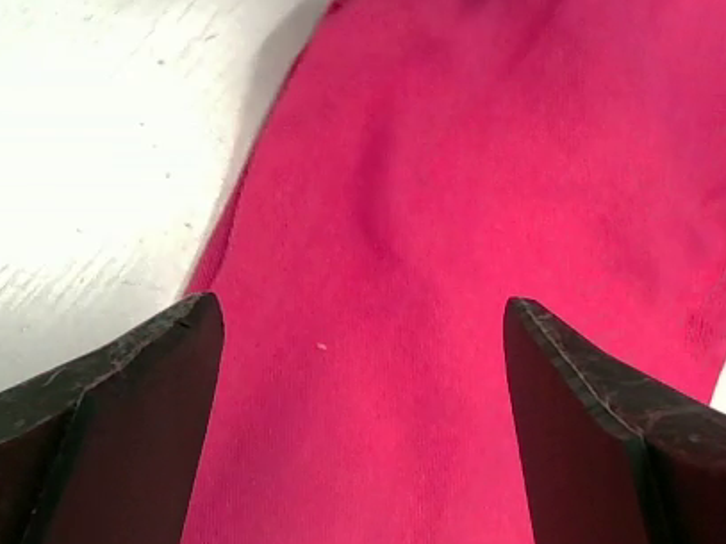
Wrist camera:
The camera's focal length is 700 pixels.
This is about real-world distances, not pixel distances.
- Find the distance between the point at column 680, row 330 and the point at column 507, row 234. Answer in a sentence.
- It comes to 4.6 inches.
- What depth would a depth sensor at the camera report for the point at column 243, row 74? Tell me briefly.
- Estimated at 10.8 inches.
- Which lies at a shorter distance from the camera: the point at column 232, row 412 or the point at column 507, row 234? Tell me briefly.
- The point at column 232, row 412, it seems.
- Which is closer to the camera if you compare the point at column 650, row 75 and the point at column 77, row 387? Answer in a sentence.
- The point at column 77, row 387 is closest.
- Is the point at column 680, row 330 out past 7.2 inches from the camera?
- yes
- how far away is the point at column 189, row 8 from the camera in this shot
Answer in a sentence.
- The point at column 189, row 8 sits about 10.5 inches away.
